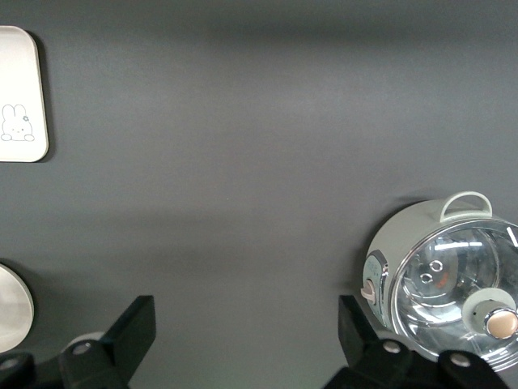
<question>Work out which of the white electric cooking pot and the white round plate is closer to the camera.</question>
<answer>Pretty sure it's the white electric cooking pot.</answer>
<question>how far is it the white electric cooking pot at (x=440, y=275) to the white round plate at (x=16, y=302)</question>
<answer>roughly 29.8 inches</answer>
